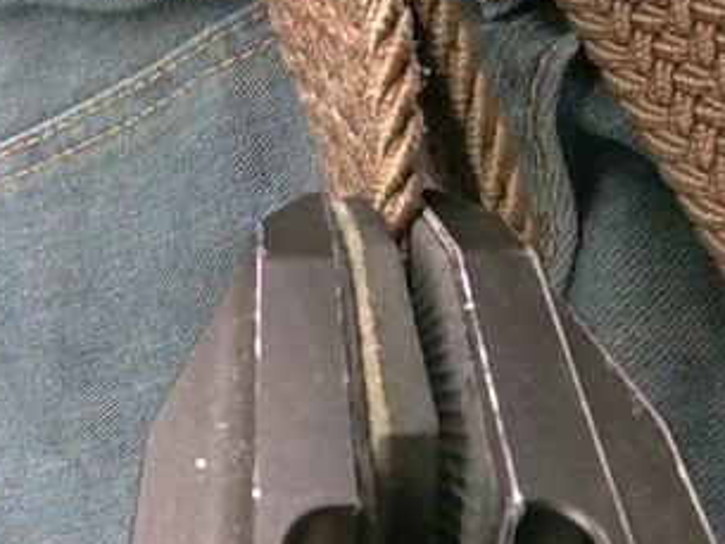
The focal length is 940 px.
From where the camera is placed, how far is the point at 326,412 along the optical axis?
6.3 cm

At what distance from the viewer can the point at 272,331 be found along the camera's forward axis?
0.223 ft

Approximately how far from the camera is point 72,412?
20.4cm

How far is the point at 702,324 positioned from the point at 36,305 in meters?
0.141

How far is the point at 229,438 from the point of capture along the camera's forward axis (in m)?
0.063

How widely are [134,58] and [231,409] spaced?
148 mm

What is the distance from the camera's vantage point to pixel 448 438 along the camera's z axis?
0.068 meters

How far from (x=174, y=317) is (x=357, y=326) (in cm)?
12.9

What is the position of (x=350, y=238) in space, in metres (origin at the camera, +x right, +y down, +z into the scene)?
(-0.001, -0.003, 0.079)

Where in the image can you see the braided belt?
[345,43]

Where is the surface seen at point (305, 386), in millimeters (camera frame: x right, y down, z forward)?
(-4, 8, 65)

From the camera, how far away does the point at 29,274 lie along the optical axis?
211 millimetres

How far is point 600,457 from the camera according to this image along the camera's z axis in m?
0.063

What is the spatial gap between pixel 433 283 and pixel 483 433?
0.053 feet

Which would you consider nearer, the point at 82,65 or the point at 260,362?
the point at 260,362

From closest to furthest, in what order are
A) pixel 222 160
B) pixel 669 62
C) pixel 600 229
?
pixel 669 62, pixel 600 229, pixel 222 160

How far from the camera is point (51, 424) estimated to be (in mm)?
206

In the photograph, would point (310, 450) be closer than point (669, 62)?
Yes
